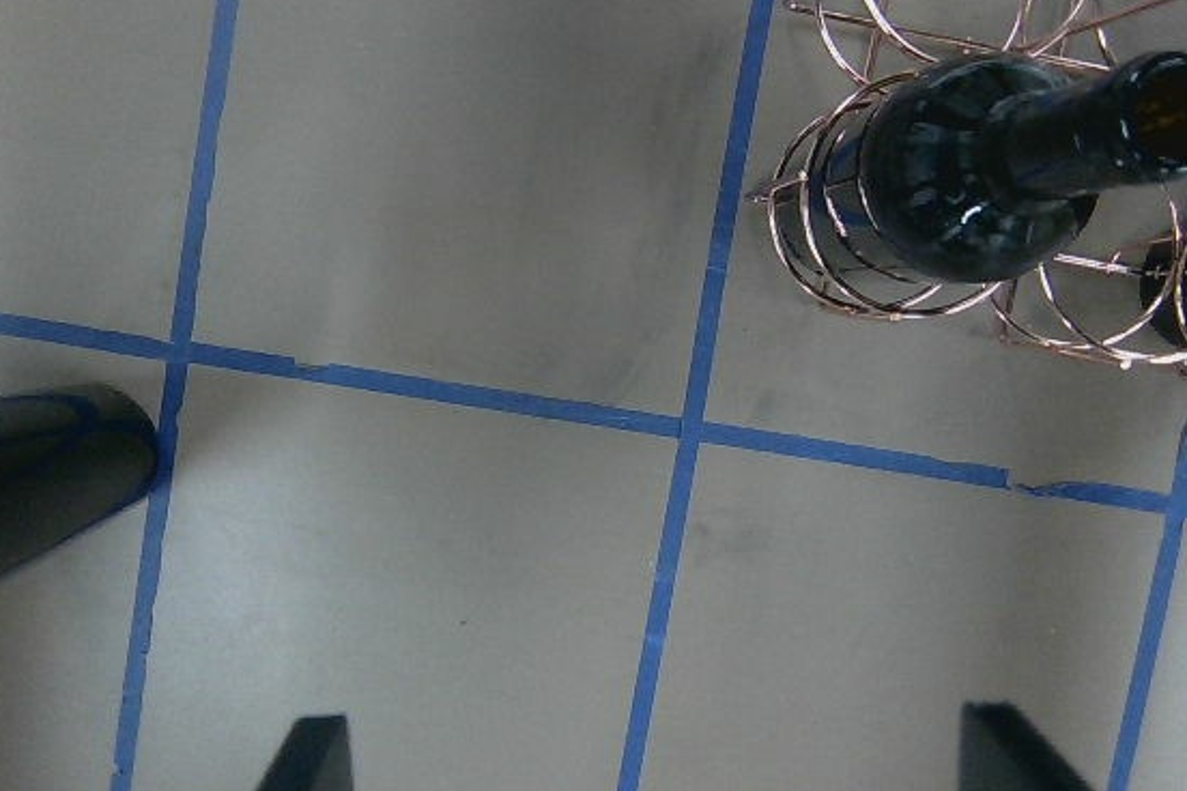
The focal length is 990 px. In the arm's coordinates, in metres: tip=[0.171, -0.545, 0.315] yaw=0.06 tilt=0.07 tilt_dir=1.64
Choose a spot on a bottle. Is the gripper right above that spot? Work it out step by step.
Bottle: at (988, 157)
Going straight down, the gripper lands at: (603, 472)
Offset right in the image ≈ 0.106 m
Offset up in the image ≈ 0.113 m
Image right, in the arm's axes = (cos(yaw), sin(yaw)) = (cos(0.06), sin(0.06)) = (0.998, 0.060)
Image up, in the arm's axes = (-sin(yaw), cos(yaw)) = (-0.060, 0.998)
Move = offset right * image right + offset up * image up = 0.106 * (0.998, 0.060) + 0.113 * (-0.060, 0.998) = (0.099, 0.119) m
Goal = tip + move = (0.171, -0.545) + (0.099, 0.119) = (0.270, -0.426) m
Distance to move = sqrt(0.099^2 + 0.119^2) = 0.155 m
Lined up (within 0.02 m)? 0.155 >= 0.02, so no
